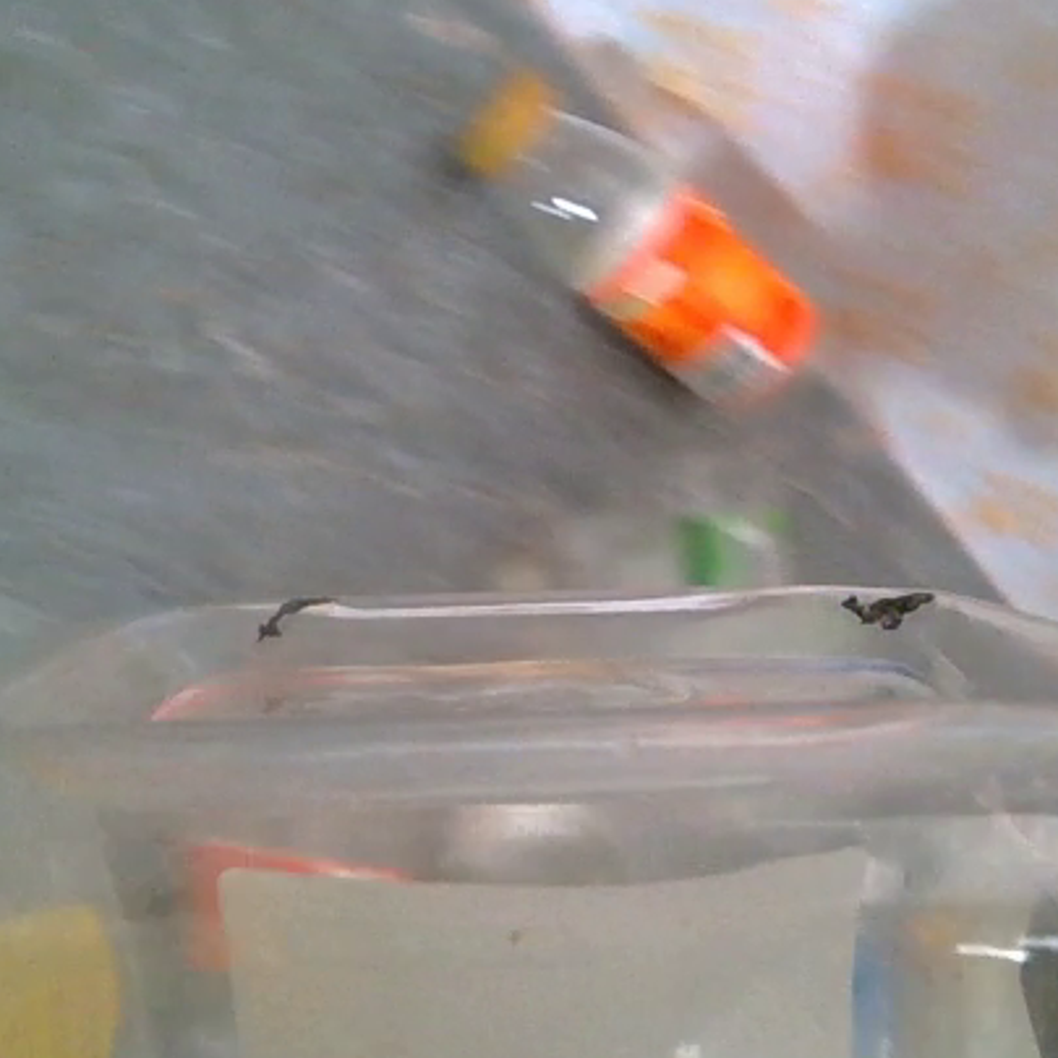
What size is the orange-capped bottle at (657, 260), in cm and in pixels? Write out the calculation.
Physical size ≈ 15.2 cm
Edge pixels: (490, 102), (784, 380)
Size in pixels = √((784 − 490)² + (380 − 102)²) = 405 px
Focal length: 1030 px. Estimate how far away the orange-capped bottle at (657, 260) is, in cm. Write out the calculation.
Distance = focal length × physical size / size in pixels = 1030 × 15.2 / 405 = 38.7 cm
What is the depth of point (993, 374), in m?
0.491
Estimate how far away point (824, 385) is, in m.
0.520
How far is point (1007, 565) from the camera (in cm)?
58.9
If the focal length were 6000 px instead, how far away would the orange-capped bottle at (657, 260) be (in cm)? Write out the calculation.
Distance = focal length × physical size / size in pixels = 6000 × 15.2 / 405 = 225.2 cm
